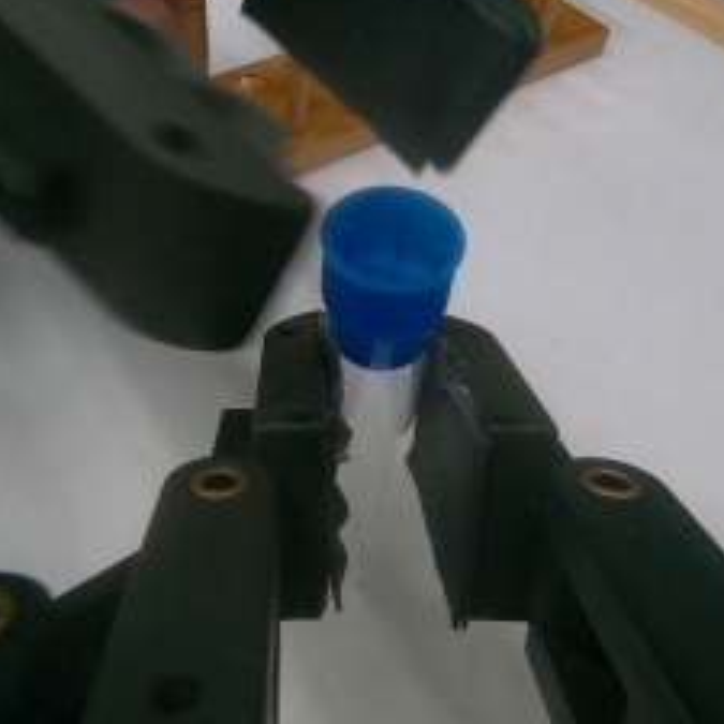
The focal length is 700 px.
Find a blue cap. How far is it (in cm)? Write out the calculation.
Position in the image: (394, 239)
Edges: (323, 278), (452, 278)
Size in pixels = 452 − 323 = 129 px
Actual size ≈ 1.3 cm
Distance = focal length × actual size ÷ size in pixels = 700 × 1.3 ÷ 129 = 7.1 cm
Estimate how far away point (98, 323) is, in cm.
25.5
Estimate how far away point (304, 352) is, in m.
0.087
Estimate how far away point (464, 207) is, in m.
0.301
